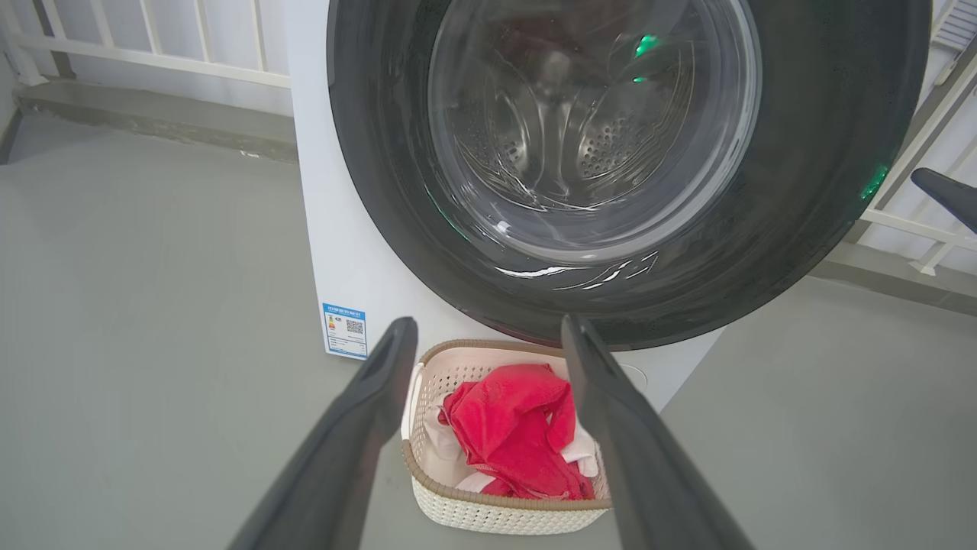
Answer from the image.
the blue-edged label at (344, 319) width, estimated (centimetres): 6
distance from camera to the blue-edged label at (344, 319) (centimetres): 56
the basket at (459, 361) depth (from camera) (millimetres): 545
